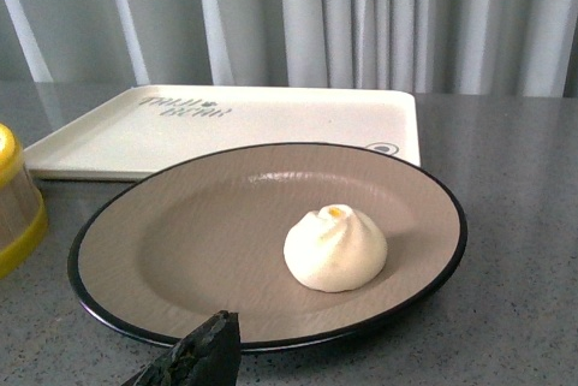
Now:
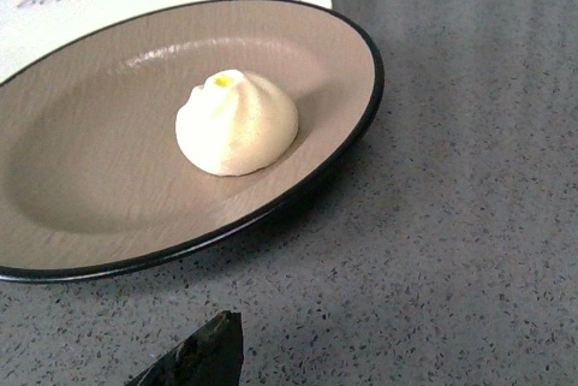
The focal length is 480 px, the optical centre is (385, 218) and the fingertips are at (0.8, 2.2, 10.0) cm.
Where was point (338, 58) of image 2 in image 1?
[427, 210]
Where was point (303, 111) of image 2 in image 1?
[391, 249]
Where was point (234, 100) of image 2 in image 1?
[342, 229]
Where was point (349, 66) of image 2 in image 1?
[436, 219]
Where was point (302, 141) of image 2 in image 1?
[389, 274]
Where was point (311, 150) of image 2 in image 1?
[398, 285]
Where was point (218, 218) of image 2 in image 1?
[307, 326]
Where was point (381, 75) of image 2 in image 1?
[465, 232]
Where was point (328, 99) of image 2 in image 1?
[415, 243]
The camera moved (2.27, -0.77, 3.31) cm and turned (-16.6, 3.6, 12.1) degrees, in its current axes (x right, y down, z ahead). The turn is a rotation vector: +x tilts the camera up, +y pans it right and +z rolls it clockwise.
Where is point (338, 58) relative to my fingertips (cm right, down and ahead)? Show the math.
Same point in image 1: (427, 210)
Lens distortion: small
Without the rotation = (427, 210) rotated by (16.6, -3.6, -12.1) degrees = (380, 61)
Disparity in x = 380 - 338 = 42 px
Pixels from centre = 380 - 385 = -5 px
Depth = (focal length * move right - pixels from centre * move ahead) / disparity = (480 * 2.27 - (-5) * 3.31) / 42 = (1089.6 - (-16.55)) / 42 = 1106.15 / 42 = 26.3 cm
Right of the camera = (x - centre x) * depth / focal length = (338 - 385) * 26.3 / 480 = -2.6 cm
Down from the camera = (y - centre y) * depth / focal length = (58 - 218) * 26.3 / 480 = -8.8 cm
Offset = (right, down, depth) - fingertips = (-2.6, -8.8, 26.3) - (0.8, 2.2, 10.0) = (-3.4, -11.0, 16.3) cm
Is that point where the fingertips would close? no
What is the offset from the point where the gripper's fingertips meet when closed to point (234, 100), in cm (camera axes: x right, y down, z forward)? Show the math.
Same point in image 1: (342, 229)
Lens distortion: small
Without the rotation = (342, 229) rotated by (16.6, -3.6, -12.1) degrees = (298, 100)
Disparity in x = 298 - 234 = 64 px
Pixels from centre = 298 - 385 = -87 px
Depth = (focal length * move right - pixels from centre * move ahead) / disparity = (480 * 2.27 - (-87) * 3.31) / 64 = (1089.6 - (-287.97)) / 64 = 1377.57 / 64 = 21.5 cm
Right of the camera = (x - centre x) * depth / focal length = (234 - 385) * 21.5 / 480 = -6.8 cm
Down from the camera = (y - centre y) * depth / focal length = (100 - 218) * 21.5 / 480 = -5.3 cm
Offset = (right, down, depth) - fingertips = (-6.8, -5.3, 21.5) - (0.8, 2.2, 10.0) = (-7.6, -7.5, 11.5) cm
Is that point where the fingertips would close? no
